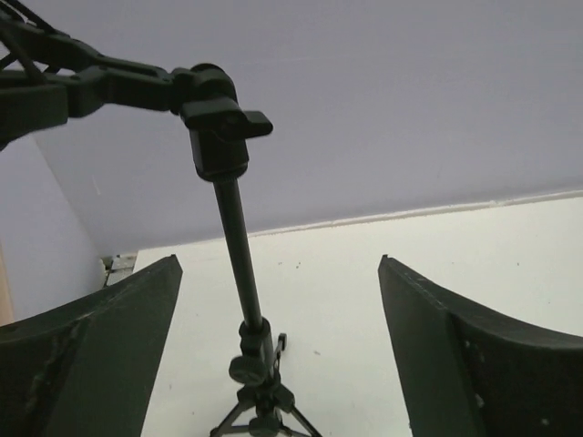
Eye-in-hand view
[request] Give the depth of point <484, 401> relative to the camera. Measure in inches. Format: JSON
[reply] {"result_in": 2.8}
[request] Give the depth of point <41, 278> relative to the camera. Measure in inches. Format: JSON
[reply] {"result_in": 15.0}
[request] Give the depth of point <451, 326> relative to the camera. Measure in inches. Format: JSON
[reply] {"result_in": 3.3}
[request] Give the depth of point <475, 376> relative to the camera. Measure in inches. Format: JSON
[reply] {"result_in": 2.9}
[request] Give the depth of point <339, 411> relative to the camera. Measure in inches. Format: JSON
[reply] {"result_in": 13.2}
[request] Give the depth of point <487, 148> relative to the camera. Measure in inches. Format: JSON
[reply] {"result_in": 20.4}
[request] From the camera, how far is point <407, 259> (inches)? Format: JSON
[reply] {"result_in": 19.1}
